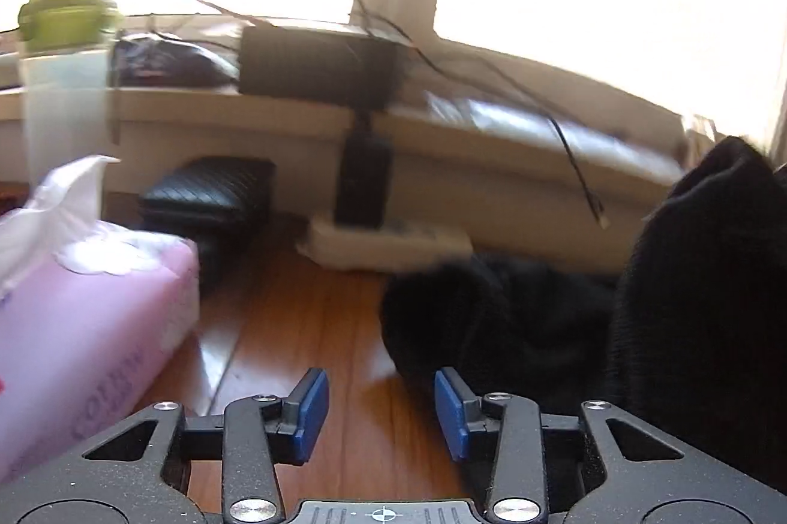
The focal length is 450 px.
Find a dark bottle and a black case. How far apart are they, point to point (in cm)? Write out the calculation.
Dark bottle: at (365, 174), depth ≈ 33.2 cm
Black case: at (209, 199), depth ≈ 28.5 cm
Difference across the image ≈ 10.6 cm
Depth difference = 33.2 − 28.5 = 4.7 cm
Distance = √(difference across the image² + depth difference²) = √(10.6² + 4.7²) = 11.6 cm
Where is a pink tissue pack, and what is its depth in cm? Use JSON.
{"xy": [51, 321], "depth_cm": 13.2}
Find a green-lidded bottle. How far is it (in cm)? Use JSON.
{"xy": [64, 87], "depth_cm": 25.3}
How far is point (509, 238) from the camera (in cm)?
44.0
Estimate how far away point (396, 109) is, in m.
0.360
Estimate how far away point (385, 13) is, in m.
0.435
